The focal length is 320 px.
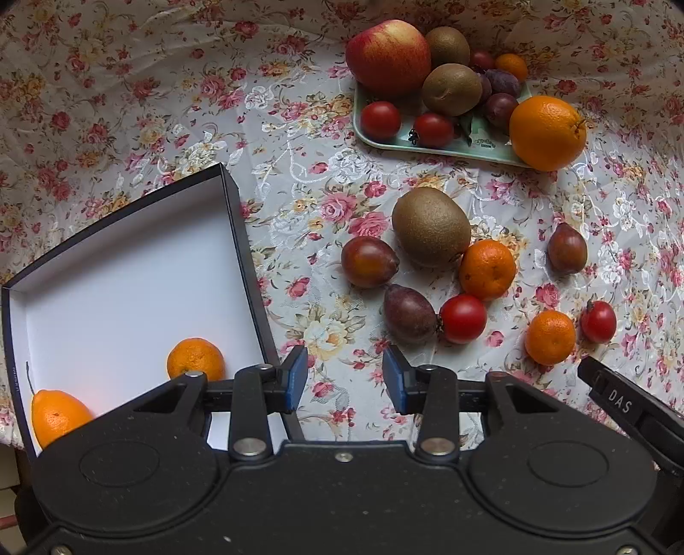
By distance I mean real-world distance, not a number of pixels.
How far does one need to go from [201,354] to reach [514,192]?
0.271m

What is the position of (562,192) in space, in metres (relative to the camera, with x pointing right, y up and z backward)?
(0.199, 0.079, -0.236)

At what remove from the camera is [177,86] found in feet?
0.835

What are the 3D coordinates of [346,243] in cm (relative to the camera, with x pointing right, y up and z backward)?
(0.1, 2.5, -23.1)

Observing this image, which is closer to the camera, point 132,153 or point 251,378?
point 251,378

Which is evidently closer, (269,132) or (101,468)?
(101,468)

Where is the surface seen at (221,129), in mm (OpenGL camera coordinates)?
(-118, 141, -263)

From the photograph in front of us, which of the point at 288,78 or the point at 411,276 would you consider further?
the point at 288,78

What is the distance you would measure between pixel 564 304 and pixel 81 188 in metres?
0.496

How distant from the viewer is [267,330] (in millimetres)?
207

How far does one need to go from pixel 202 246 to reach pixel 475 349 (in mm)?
218

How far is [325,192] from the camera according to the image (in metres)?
0.242

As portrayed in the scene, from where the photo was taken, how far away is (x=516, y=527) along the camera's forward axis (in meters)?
0.035

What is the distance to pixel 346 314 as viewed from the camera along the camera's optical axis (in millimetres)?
221

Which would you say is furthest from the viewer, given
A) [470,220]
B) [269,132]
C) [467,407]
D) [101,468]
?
[269,132]

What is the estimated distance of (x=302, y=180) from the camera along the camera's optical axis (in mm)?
246

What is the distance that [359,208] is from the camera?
236mm

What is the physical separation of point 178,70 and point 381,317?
12.33 inches

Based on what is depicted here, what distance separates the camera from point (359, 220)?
0.235 m

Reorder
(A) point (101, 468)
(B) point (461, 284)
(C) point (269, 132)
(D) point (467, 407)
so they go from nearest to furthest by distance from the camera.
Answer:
(A) point (101, 468) → (D) point (467, 407) → (B) point (461, 284) → (C) point (269, 132)

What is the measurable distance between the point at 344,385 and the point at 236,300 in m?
0.098

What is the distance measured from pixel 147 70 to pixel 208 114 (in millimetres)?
91

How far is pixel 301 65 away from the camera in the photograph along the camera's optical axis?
273 millimetres
